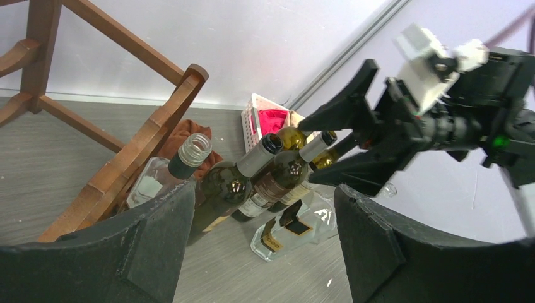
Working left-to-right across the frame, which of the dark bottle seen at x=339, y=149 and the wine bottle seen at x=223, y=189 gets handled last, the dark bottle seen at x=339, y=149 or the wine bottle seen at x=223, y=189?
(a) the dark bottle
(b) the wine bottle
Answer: a
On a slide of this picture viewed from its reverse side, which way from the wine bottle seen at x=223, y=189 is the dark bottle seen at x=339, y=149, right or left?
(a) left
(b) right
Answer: a
